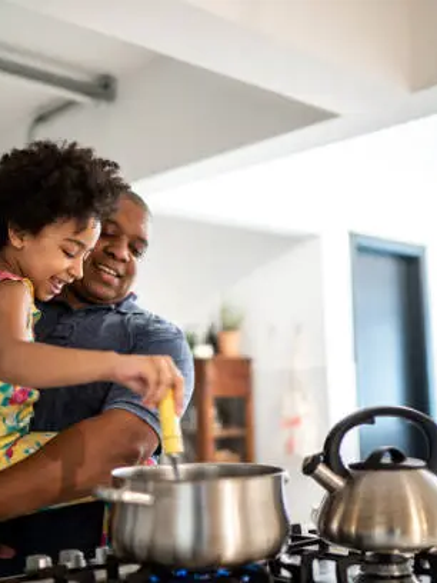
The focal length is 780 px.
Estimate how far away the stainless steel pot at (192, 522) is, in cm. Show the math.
Opposite edges: (108, 519), (287, 512)
Physical size ~ 19.7 cm
Size in pixels = sqrt((287 - 108)**2 + (519 - 512)**2) = 179 px
Depth = focal length * physical size / size in pixels = 780 * 19.7 / 179 = 85.8 cm
